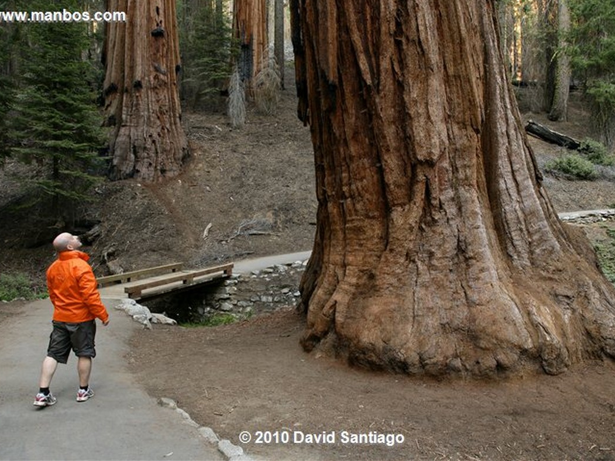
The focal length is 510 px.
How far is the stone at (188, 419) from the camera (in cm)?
401.2
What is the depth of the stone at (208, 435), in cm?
367.6
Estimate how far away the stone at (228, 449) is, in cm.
342.6
